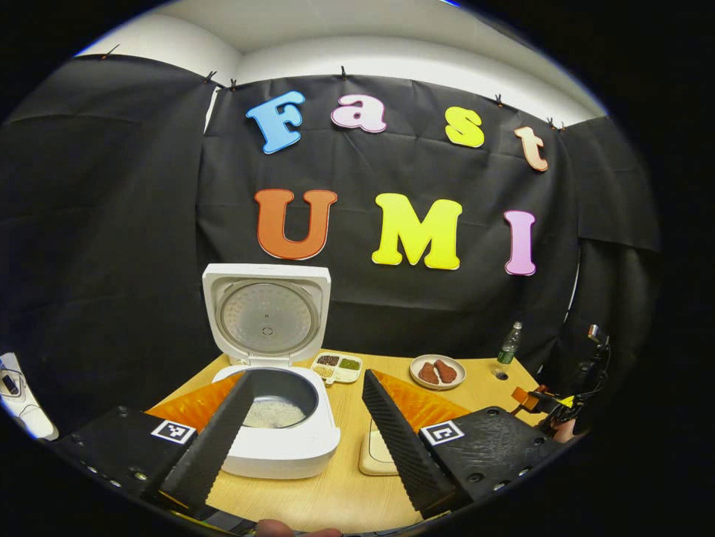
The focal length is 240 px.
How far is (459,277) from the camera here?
0.809 metres

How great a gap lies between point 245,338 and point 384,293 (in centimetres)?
52.1

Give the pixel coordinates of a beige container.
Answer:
(375, 451)

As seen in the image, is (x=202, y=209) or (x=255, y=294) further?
(x=202, y=209)

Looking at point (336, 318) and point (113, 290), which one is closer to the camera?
point (113, 290)

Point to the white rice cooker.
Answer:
(281, 448)

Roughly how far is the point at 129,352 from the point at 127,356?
20mm

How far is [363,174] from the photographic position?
0.772m

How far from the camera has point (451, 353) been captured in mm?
851

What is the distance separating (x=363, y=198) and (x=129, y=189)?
31.04 inches

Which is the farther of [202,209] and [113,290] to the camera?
[202,209]

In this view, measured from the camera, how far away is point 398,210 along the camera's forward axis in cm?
78.7

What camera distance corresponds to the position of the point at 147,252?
1.768 ft

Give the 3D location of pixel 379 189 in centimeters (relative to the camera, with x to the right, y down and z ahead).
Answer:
(8.3, -31.0, 78.1)

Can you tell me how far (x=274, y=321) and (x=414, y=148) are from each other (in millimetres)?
791

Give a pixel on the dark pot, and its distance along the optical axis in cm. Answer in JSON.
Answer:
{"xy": [273, 410], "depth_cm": 35.3}

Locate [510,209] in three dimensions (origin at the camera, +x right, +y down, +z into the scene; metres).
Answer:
(0.621, -0.260, 0.781)

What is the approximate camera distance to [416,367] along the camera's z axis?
0.630 meters

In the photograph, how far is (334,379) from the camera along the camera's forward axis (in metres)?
0.546

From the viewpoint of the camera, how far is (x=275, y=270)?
1.172ft
